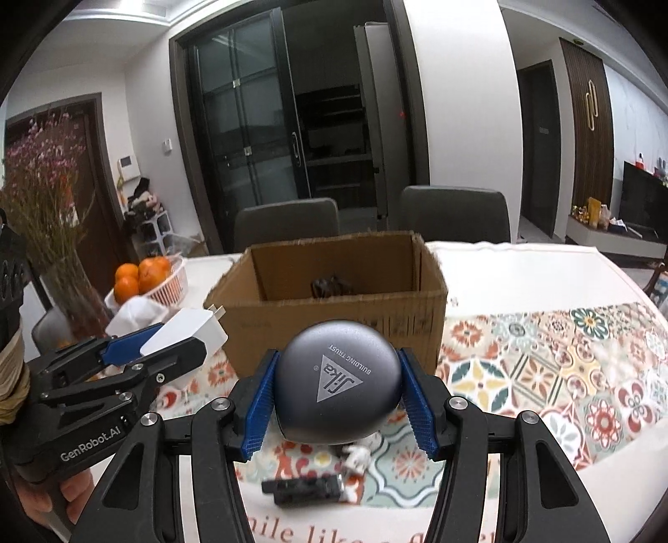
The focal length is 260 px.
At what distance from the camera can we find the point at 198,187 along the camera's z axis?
151.6 cm

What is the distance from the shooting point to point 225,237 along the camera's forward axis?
181.3 centimetres

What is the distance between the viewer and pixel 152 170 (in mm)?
1441

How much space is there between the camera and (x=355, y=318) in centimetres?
21.1

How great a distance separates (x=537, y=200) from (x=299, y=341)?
3.552 m

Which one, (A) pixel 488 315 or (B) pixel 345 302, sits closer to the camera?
(B) pixel 345 302

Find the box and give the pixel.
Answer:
(334,296)

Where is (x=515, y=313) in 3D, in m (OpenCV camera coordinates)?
(0.302, 0.044, 0.362)

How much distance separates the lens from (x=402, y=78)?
1.070m

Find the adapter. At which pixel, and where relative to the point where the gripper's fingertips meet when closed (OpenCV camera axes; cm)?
[182, 324], offset (-9.8, -1.3, 1.0)

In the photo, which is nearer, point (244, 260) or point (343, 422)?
point (343, 422)

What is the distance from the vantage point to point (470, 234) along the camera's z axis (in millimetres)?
721

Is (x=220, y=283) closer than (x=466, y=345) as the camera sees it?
Yes

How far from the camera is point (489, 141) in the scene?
105.8cm

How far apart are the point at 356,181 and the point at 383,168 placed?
1.740 meters

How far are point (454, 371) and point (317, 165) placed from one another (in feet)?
10.695

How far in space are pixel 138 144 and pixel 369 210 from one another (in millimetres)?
2735

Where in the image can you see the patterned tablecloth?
(563, 368)

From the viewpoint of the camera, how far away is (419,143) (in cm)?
115.1

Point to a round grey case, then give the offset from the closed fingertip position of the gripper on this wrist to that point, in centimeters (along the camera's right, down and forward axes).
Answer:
(338, 388), offset (-0.1, 0.0, -4.0)

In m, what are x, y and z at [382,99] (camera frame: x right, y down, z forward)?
(0.269, -1.131, 1.226)
